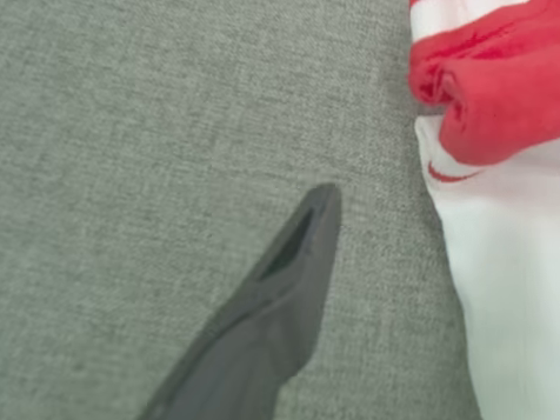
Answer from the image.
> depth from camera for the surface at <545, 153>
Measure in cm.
Somewhere near 14.0 cm.
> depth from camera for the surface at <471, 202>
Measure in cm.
Somewhere near 13.3 cm.
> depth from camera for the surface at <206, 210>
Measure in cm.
Somewhere near 13.7 cm.
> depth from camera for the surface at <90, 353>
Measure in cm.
Somewhere near 12.7 cm.
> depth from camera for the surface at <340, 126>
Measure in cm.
Somewhere near 14.5 cm.
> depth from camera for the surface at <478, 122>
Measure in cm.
Somewhere near 11.5 cm.
